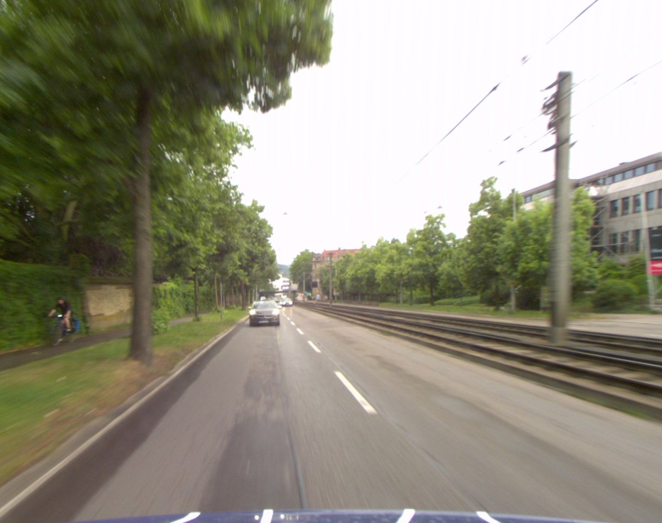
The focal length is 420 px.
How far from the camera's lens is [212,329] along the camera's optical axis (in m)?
17.9

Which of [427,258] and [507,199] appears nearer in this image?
[507,199]

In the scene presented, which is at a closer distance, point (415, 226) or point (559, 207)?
point (559, 207)

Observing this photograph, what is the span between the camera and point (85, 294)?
15738mm

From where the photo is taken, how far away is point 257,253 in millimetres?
40387

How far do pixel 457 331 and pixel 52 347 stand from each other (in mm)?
15087

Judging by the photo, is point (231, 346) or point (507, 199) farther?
point (507, 199)

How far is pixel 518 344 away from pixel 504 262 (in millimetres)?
27516

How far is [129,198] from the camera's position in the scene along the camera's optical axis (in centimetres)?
772

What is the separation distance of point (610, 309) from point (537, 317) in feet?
18.9

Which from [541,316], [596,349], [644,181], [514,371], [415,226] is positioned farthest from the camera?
[415,226]

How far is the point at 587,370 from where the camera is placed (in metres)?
9.49

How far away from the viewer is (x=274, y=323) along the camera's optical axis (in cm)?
2488

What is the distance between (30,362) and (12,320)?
222cm

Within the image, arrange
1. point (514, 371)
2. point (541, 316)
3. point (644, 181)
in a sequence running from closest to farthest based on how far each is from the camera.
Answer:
point (514, 371) → point (541, 316) → point (644, 181)

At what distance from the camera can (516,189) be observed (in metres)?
38.3

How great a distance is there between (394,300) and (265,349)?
6418 centimetres

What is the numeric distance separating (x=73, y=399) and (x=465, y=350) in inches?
384

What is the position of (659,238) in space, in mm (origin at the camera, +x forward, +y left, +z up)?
(32562, -21850, 1304)

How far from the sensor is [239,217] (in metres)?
24.7

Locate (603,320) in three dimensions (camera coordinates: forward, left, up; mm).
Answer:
(28783, -16555, -3871)

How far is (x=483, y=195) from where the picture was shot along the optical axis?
40259mm

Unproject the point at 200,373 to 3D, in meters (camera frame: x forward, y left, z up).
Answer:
(8.88, 2.99, -2.52)
